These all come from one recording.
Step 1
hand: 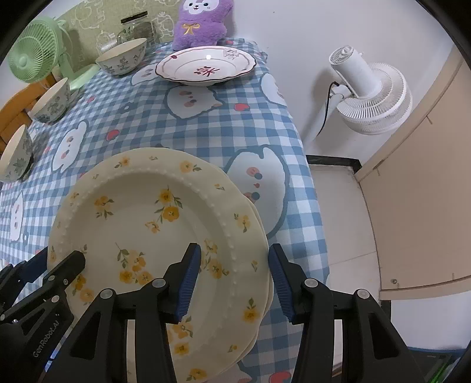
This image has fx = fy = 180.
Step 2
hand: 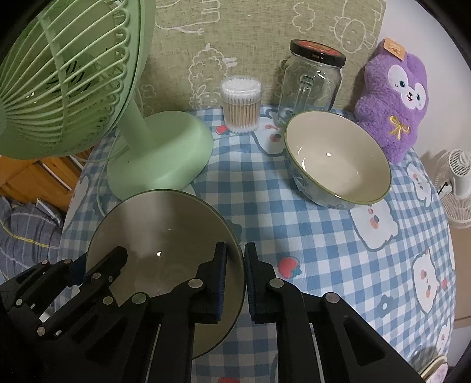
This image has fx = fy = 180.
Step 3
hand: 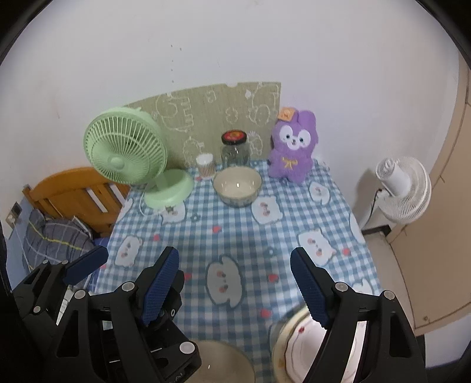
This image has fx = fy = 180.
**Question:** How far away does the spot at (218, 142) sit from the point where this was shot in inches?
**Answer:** It's about 22.2 inches away.

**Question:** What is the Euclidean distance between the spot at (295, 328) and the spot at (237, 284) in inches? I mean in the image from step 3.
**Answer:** Roughly 6.1 inches.

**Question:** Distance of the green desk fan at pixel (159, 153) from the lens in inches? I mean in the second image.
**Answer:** 8.6 inches.

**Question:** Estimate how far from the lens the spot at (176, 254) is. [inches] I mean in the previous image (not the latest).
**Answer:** Maybe 6.1 inches.

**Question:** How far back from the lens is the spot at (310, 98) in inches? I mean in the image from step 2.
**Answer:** Close to 7.1 inches.

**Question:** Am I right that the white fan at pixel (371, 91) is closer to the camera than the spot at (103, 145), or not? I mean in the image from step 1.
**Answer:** no

